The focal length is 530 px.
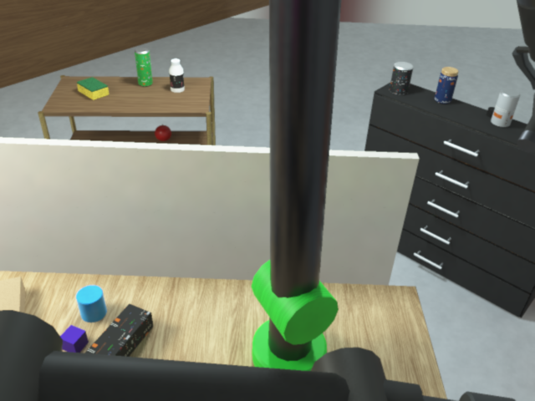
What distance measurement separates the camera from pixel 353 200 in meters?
1.11

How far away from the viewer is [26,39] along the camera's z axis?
139.35 inches

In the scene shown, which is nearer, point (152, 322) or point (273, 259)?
point (273, 259)

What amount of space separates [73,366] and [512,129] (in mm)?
1801

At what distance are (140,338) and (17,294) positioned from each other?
0.758 ft

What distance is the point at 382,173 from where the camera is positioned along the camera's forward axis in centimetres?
106.7

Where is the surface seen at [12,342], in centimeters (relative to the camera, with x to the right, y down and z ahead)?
(-20.7, 11.6, 43.1)

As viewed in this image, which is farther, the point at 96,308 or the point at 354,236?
the point at 354,236

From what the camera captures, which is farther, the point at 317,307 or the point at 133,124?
the point at 133,124

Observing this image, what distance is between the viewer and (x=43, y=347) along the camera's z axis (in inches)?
17.64

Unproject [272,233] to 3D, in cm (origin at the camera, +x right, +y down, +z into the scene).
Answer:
(0.7, 4.2, 68.1)

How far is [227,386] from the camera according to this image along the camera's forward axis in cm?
50.5

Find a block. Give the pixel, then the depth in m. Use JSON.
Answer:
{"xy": [74, 339], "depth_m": 0.839}

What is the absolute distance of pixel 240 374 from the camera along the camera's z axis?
20.55 inches

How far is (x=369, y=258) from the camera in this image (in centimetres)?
120.8

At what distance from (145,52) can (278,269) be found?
1.43 metres

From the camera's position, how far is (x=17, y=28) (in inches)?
136.53

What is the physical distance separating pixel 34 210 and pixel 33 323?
0.76 metres
